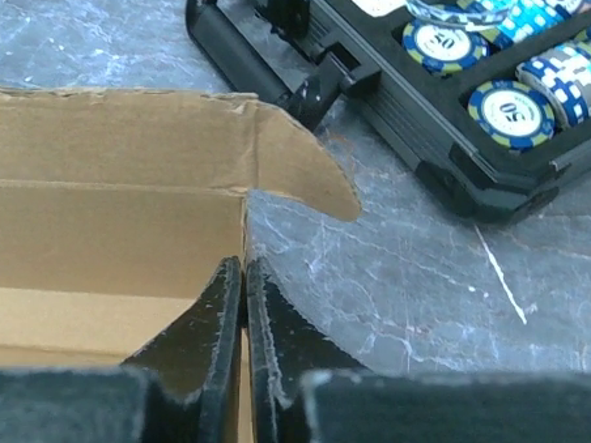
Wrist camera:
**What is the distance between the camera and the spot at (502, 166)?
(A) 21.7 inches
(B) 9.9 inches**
B

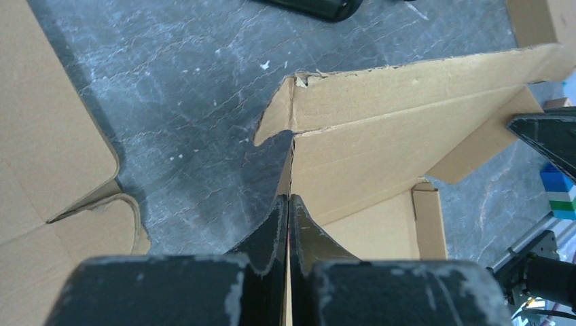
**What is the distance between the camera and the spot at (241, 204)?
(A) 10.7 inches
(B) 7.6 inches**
A

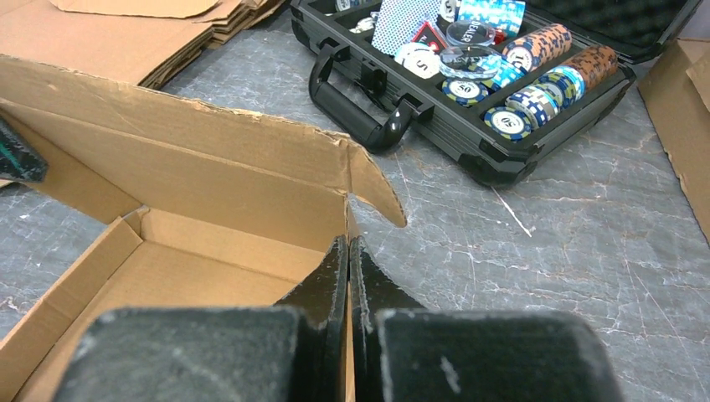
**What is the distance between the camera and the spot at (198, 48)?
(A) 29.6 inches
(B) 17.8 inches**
B

